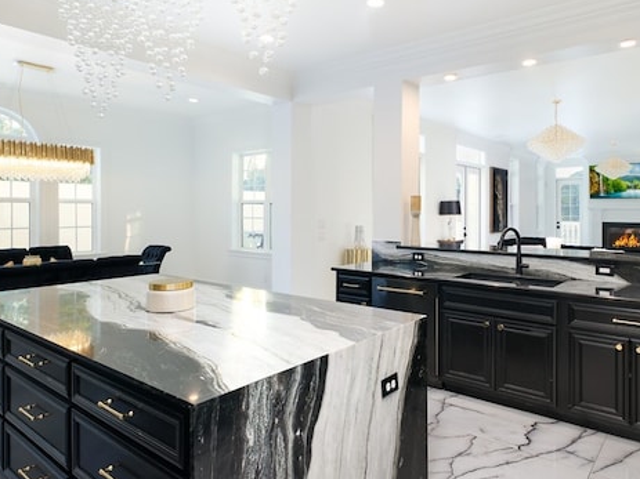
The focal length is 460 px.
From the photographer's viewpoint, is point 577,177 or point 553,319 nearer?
point 553,319

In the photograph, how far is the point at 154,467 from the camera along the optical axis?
1.44 metres

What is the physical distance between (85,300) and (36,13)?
2.23 m

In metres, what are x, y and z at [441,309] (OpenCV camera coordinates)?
(0.92, 0.52, 3.43)

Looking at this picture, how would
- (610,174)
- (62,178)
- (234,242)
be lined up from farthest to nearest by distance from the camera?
1. (610,174)
2. (234,242)
3. (62,178)

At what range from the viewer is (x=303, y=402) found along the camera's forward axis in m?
1.56

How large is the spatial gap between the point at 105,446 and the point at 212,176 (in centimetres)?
651

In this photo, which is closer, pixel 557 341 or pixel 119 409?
pixel 119 409

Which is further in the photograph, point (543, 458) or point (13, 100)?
point (13, 100)

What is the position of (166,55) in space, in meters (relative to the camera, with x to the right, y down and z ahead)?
(-1.35, -1.64, 4.13)

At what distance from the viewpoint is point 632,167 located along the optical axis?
1072 cm

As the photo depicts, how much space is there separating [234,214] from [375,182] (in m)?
3.57

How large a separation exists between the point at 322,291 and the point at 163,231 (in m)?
3.22

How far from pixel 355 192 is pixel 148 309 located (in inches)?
181

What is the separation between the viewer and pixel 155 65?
3.81 meters

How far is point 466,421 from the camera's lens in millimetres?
3002

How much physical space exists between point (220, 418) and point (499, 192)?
959cm

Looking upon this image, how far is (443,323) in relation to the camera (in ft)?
11.3

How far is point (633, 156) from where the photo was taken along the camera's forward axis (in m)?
10.8

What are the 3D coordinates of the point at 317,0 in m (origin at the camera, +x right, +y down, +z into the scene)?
(-0.02, -1.76, 3.31)

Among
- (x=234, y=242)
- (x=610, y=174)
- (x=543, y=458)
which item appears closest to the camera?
(x=543, y=458)

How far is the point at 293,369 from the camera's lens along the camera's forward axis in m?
1.51

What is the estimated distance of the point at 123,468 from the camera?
1589 mm
